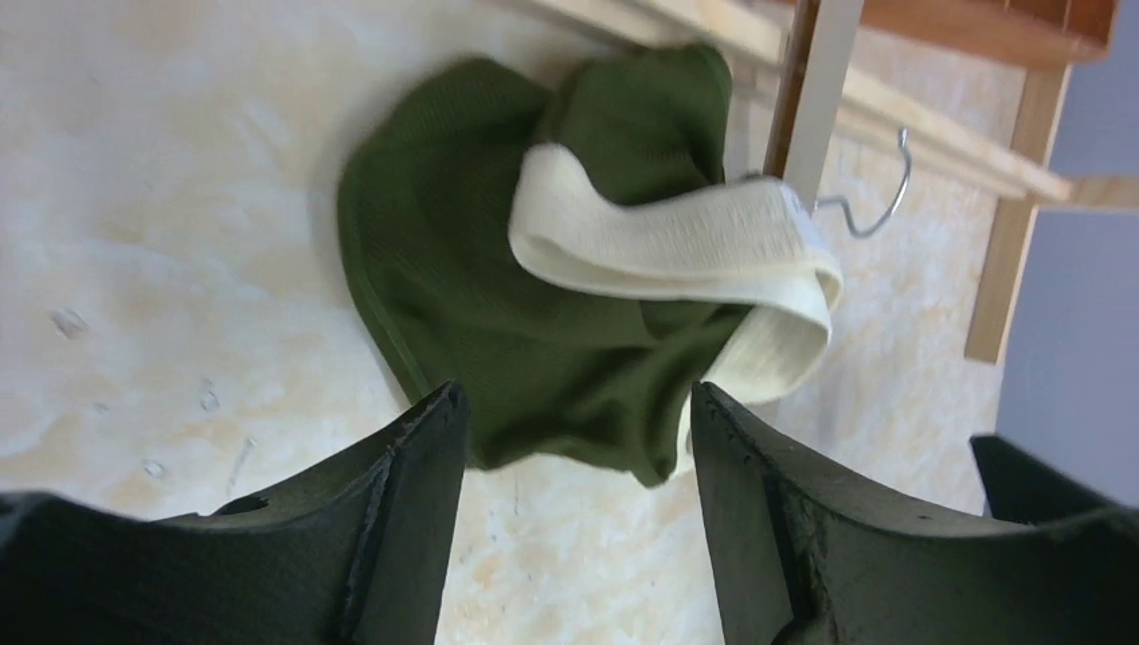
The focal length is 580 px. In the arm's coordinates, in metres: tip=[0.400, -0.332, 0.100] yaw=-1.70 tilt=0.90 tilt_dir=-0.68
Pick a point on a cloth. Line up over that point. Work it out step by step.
Cloth: pixel (575, 363)
Where the gripper would land: (466, 352)
Error right in the picture ≈ 0.050 m
Error up in the picture ≈ -0.011 m
Picture right, in the arm's axes = (cos(yaw), sin(yaw)) = (cos(-1.70), sin(-1.70)) = (-0.129, -0.992)
Picture up, in the arm's axes = (-sin(yaw), cos(yaw)) = (0.992, -0.129)
Move = error right × picture right + error up × picture up = 0.050 × (-0.129, -0.992) + (-0.011) × (0.992, -0.129) = (-0.017, -0.048) m
New position = tip + move = (0.400, -0.332) + (-0.017, -0.048) = (0.383, -0.380) m
Distance to move = √((-0.017)² + (-0.048)²) = 0.051 m
Lined up already (within 0.02 m)? 0.051 ≥ 0.02, so no
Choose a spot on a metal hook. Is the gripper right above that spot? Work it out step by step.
Metal hook: pixel (860, 234)
Where the gripper would land: (466, 352)
Error right in the picture ≈ 0.258 m
Error up in the picture ≈ 0.045 m
Picture right, in the arm's axes = (cos(yaw), sin(yaw)) = (cos(-1.70), sin(-1.70)) = (-0.129, -0.992)
Picture up, in the arm's axes = (-sin(yaw), cos(yaw)) = (0.992, -0.129)
Move = error right × picture right + error up × picture up = 0.258 × (-0.129, -0.992) + 0.045 × (0.992, -0.129) = (0.011, -0.262) m
New position = tip + move = (0.400, -0.332) + (0.011, -0.262) = (0.411, -0.594) m
Distance to move = √(0.011² + (-0.262)²) = 0.262 m
Lined up (within 0.02 m)? 0.262 ≥ 0.02, so no
